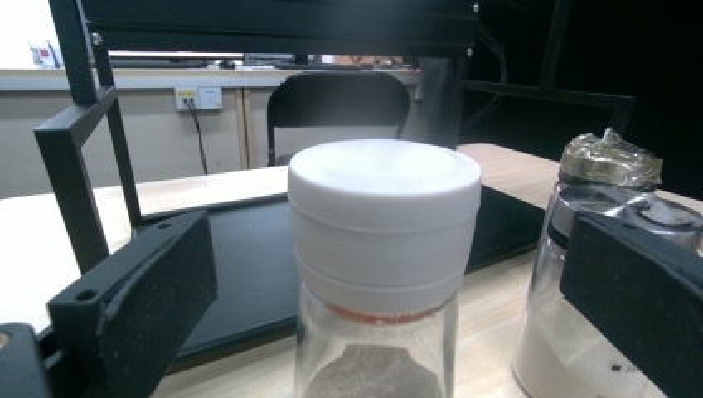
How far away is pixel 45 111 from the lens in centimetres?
146.5

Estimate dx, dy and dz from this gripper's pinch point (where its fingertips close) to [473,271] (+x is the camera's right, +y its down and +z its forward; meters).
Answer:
(0.112, 0.063, 0.246)

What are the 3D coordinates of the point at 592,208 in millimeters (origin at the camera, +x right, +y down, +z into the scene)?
(135, 4, 200)

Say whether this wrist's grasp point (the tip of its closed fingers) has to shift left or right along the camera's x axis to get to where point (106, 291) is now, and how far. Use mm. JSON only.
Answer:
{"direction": "left", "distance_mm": 48}

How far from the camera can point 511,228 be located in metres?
0.422

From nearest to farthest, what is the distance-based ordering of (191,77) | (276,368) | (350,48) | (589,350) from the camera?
(589,350) < (276,368) < (350,48) < (191,77)

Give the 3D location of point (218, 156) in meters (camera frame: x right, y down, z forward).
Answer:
(-0.681, -0.221, 1.830)

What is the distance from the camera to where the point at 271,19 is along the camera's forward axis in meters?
0.366

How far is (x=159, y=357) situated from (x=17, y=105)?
1913 millimetres

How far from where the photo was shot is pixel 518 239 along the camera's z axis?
393 mm

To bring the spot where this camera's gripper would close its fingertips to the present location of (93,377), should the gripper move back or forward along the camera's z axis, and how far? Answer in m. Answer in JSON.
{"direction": "back", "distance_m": 0.059}

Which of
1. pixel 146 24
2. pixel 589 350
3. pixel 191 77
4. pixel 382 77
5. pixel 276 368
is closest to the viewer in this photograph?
pixel 589 350

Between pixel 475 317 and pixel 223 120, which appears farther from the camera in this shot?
pixel 223 120

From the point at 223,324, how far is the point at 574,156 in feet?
1.045

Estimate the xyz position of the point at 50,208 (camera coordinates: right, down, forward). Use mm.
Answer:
(-408, 11, 484)

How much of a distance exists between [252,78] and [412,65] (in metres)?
0.966

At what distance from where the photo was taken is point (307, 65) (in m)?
2.153

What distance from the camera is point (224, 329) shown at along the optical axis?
264 mm

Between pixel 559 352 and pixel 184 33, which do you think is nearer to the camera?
pixel 559 352

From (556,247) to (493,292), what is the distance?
0.138m

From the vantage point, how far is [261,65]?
206.5cm

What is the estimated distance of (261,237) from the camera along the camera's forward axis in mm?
402

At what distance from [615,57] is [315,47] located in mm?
1398

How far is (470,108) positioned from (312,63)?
3.400ft

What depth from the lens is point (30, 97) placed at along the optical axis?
4.696ft

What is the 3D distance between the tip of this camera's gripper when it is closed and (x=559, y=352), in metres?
0.165

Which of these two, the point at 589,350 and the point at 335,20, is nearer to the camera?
the point at 589,350
